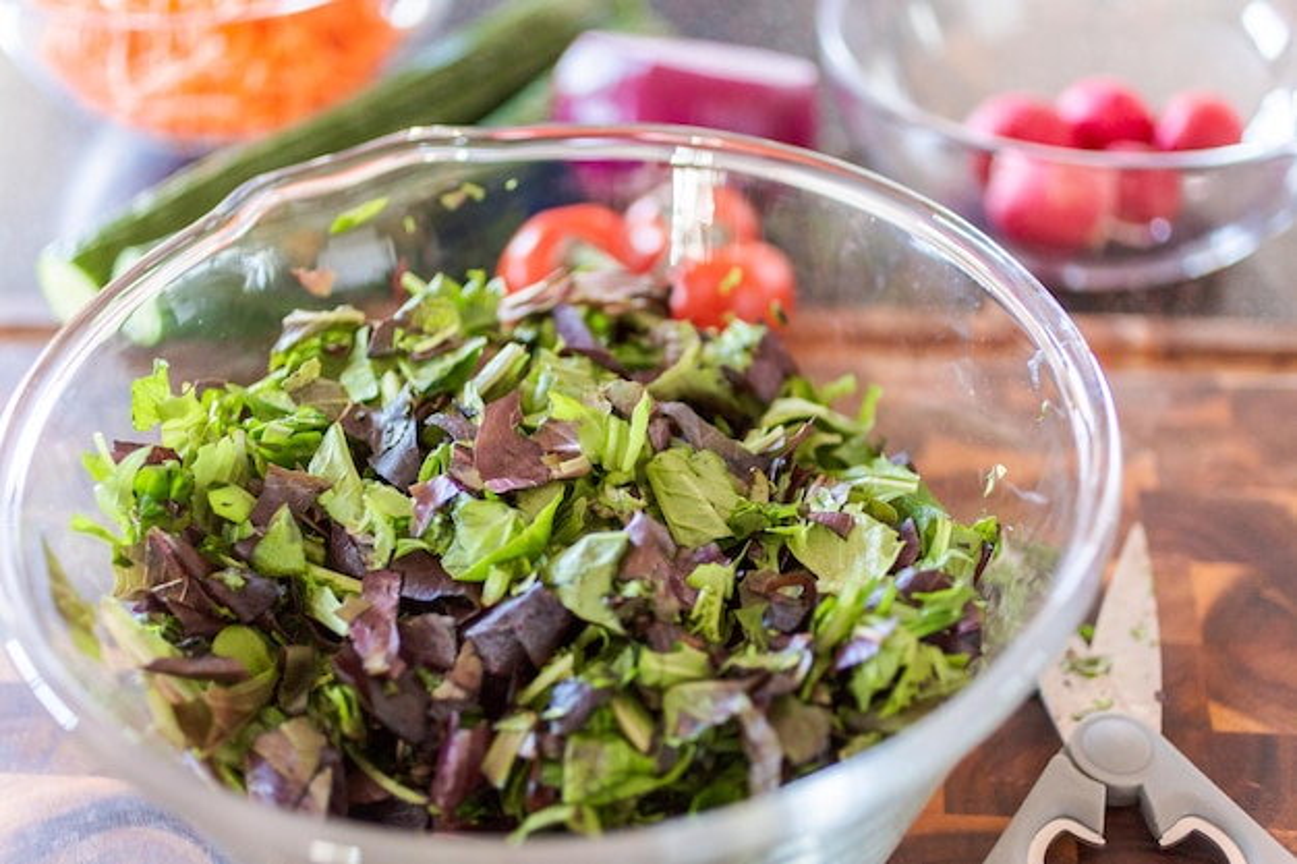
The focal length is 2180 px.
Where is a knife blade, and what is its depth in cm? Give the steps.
Location: (1113, 651)
Edge pixels: (1065, 740), (1142, 527)
Span in the image = sqrt((1142 - 1065)^2 + (740 - 527)^2) = 226 px
Physical span ≈ 5.4 cm
Distance = focal length * physical span / span in the image = 2180 * 5.4 / 226 = 52.1 cm
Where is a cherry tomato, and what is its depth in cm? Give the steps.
Location: (566, 243)
Edge pixels: (500, 255), (624, 231)
Span in the image = sqrt((624 - 500)^2 + (255 - 231)^2) = 126 px
Physical span ≈ 3.4 cm
Distance = focal length * physical span / span in the image = 2180 * 3.4 / 126 = 58.8 cm
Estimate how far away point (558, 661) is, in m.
0.430
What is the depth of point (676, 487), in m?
0.461
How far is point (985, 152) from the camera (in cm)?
62.8
